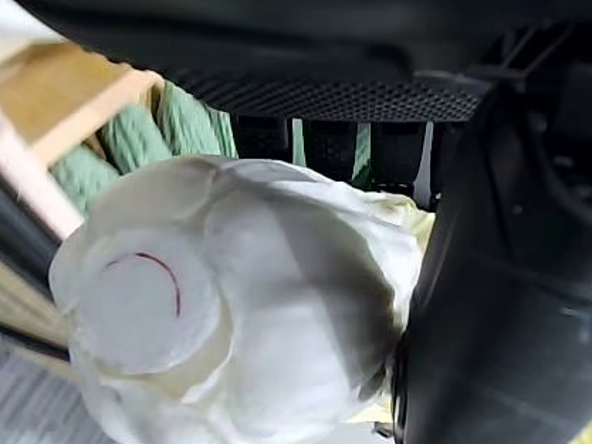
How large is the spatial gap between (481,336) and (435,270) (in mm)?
12

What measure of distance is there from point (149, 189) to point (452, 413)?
67mm

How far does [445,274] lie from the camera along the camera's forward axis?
0.199 feet

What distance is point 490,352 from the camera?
0.057 meters

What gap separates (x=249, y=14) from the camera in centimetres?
5.5

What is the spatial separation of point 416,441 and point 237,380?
3.4 centimetres

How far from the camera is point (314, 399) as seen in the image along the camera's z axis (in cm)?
7.4

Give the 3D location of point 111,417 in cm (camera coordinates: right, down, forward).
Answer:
(-3.3, 3.6, 8.4)

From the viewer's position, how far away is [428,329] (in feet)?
0.217

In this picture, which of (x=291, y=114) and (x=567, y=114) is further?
(x=291, y=114)

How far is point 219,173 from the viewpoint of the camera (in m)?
0.084

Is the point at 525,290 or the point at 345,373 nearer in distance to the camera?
the point at 525,290

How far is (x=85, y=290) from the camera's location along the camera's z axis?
0.088 metres

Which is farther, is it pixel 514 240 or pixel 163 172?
pixel 163 172

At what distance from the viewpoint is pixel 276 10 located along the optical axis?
5.4 centimetres

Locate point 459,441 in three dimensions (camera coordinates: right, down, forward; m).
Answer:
(0.028, 0.038, 0.069)

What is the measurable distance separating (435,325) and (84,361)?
6.5cm

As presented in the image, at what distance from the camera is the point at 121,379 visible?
0.270 ft

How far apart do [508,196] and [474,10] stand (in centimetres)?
2.2

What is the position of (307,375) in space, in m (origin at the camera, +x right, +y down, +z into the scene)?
(0.002, 0.026, 0.073)

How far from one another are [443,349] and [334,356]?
2.0 cm
